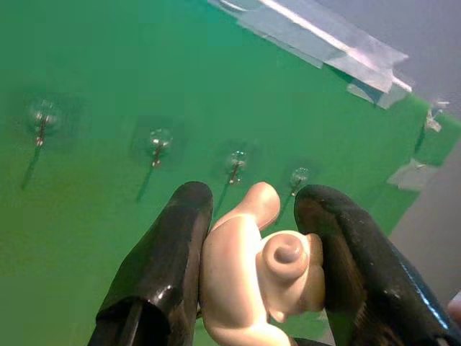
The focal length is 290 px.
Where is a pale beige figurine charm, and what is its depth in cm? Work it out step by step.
Position in the image: (255, 274)
Edge pixels: (202, 264), (321, 264)
Size in the image = 321 - 202 = 119 px
True size: about 3.0 cm
Distance = focal length * true size / size in the image = 290 * 3.0 / 119 = 7.3 cm
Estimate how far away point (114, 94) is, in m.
0.263
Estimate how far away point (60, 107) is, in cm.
25.5
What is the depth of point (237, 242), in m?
0.073
